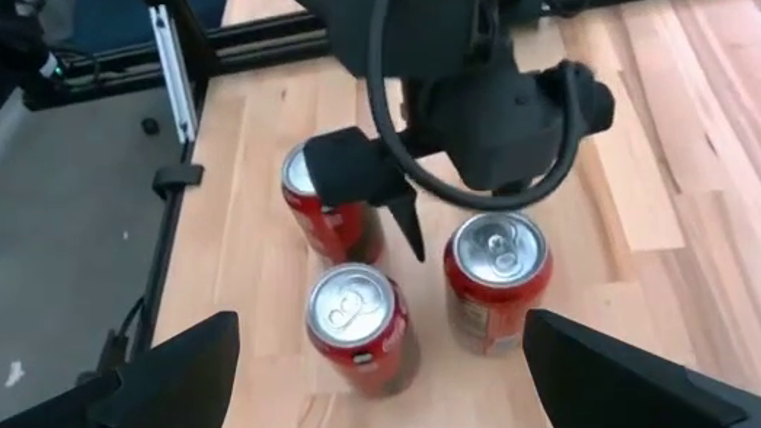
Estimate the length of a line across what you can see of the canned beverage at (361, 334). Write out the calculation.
Physical size ≈ 5.8 cm
Edge pixels: (333, 362), (402, 295)
Size in pixels = √((402 − 333)² + (362 − 295)²) = 96 px
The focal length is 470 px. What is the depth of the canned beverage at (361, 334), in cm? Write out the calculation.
Distance from the camera = focal length × physical size ÷ size in pixels = 470 × 5.8 ÷ 96 = 28.4 cm
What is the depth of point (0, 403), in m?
1.433
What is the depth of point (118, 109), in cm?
200.9
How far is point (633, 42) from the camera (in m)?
0.490
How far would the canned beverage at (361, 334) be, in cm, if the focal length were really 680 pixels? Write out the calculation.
Distance from the camera = focal length × physical size ÷ size in pixels = 680 × 5.8 ÷ 96 = 41.1 cm
